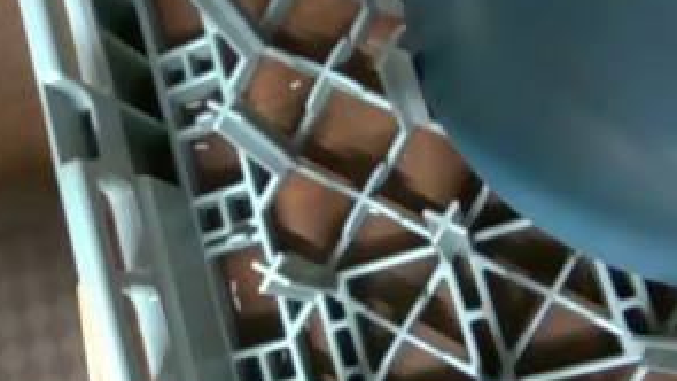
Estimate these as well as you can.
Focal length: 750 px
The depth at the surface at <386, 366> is 283 mm.
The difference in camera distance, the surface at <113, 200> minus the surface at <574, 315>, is -37 mm.
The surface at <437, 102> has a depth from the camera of 242 mm.
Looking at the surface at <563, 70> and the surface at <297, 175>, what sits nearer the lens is the surface at <563, 70>.
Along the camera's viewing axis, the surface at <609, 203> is 212 mm out.
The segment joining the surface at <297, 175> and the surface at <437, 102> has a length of 91 mm.
